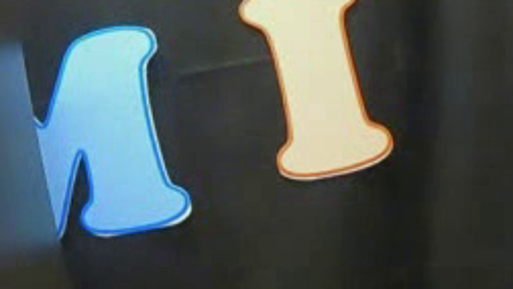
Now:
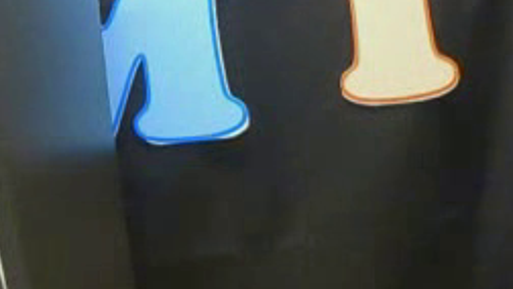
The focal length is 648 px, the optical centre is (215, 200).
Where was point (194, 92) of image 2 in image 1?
[135, 183]
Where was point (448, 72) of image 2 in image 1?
[381, 139]
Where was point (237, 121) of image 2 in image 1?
[179, 207]
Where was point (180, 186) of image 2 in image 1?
[130, 274]
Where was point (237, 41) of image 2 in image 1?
[172, 129]
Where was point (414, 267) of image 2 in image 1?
out of view
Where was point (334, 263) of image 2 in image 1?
out of view
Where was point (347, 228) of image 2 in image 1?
out of view
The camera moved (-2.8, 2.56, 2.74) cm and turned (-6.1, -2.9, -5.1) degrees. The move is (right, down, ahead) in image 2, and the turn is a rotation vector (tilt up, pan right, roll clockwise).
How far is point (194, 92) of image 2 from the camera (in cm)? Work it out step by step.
In image 1: (135, 183)
Lens distortion: too large to triangulate
Estimated depth: about 82.5 cm
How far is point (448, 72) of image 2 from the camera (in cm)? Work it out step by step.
In image 1: (381, 139)
Lens distortion: too large to triangulate
Estimated depth: about 81.2 cm
